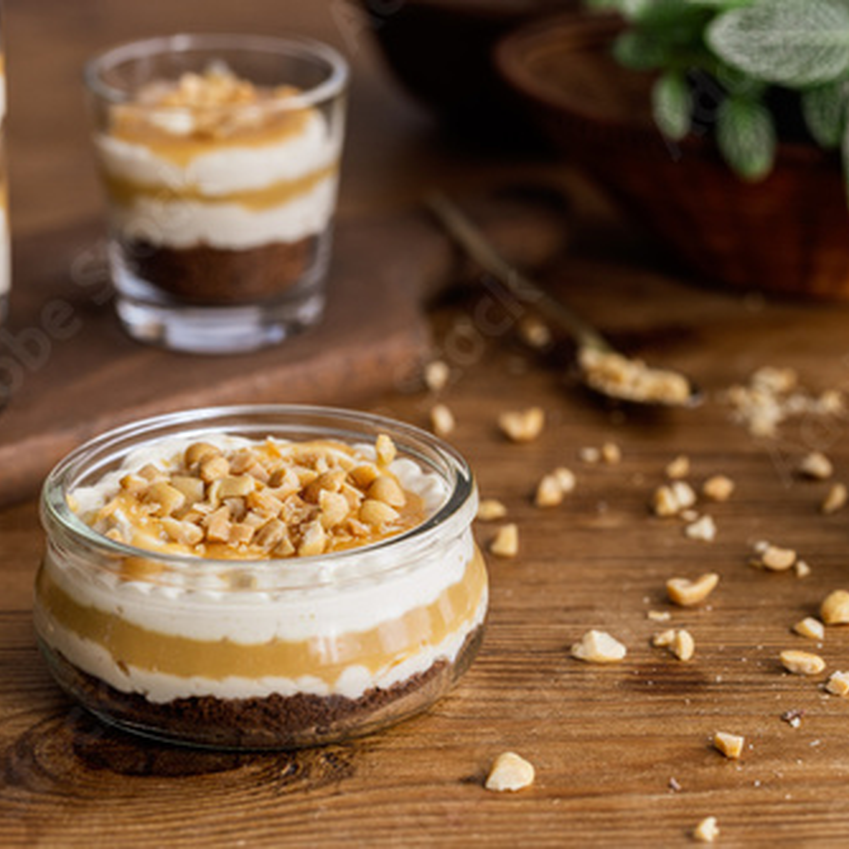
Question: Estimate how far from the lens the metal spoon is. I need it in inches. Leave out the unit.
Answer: 29.2

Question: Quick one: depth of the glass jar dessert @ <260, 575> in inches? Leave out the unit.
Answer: 20.1

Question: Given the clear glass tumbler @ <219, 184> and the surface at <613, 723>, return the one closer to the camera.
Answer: surface at <613, 723>

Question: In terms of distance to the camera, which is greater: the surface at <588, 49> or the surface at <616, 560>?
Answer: surface at <588, 49>

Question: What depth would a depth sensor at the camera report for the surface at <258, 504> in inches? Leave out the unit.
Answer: 21.2

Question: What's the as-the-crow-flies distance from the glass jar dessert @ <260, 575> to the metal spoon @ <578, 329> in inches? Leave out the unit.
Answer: 9.8

